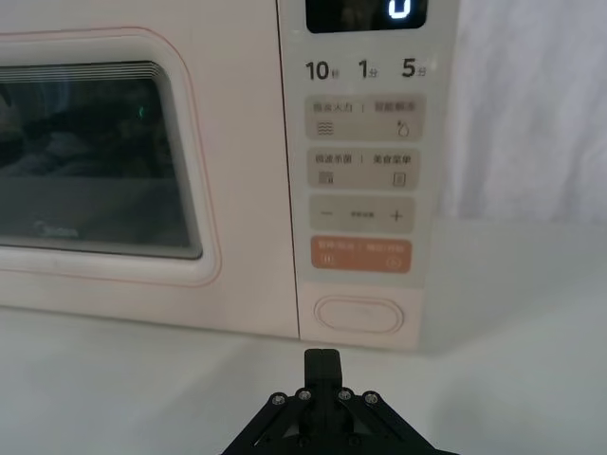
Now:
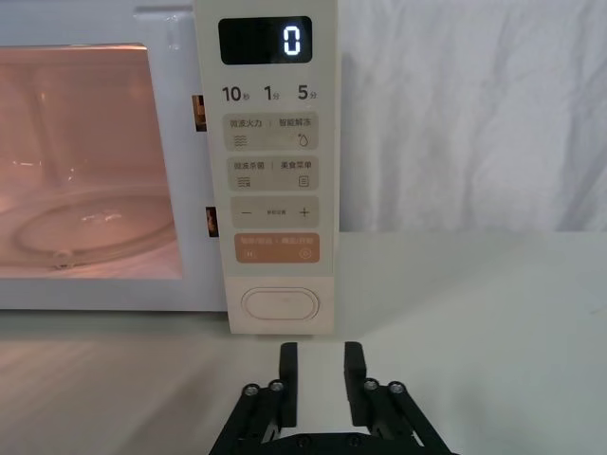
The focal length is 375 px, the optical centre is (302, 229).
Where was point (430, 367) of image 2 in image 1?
[535, 403]
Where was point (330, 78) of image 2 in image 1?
[447, 48]
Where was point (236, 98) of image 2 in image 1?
[323, 75]
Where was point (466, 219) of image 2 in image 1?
[567, 207]
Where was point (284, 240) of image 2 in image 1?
[368, 246]
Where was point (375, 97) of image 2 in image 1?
[468, 61]
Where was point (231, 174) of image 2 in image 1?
[312, 168]
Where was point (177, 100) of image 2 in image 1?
[251, 78]
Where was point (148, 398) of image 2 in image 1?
[213, 407]
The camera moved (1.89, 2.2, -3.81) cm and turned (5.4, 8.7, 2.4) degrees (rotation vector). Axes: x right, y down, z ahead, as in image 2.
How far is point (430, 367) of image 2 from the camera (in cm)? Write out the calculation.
Match in image 1: (535, 403)
Lens distortion: small
Corrected for the turn = (535, 403) rotated by (-5.4, -8.7, -2.4) degrees = (478, 423)
Disparity in y = 423 − 367 = 56 px
Pixels from centre = 423 − 229 = 194 px
Depth = (focal length × move down − pixels from centre × move ahead) / disparity = (375 × 2.2 − 194 × (-3.81)) / 56 = (825 − (-739.14)) / 56 = 1564.14 / 56 = 27.9 cm
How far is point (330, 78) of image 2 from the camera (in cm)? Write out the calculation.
Match in image 1: (447, 48)
Lens distortion: small
Corrected for the turn = (447, 48) rotated by (-5.4, -8.7, -2.4) degrees = (374, 92)
Disparity in x = 374 − 330 = 44 px
Pixels from centre = 374 − 302 = 72 px
Depth = (focal length × move right − pixels from centre × move ahead) / disparity = (375 × 1.89 − 72 × (-3.81)) / 44 = (708.75 − (-274.32)) / 44 = 983.07 / 44 = 22.3 cm
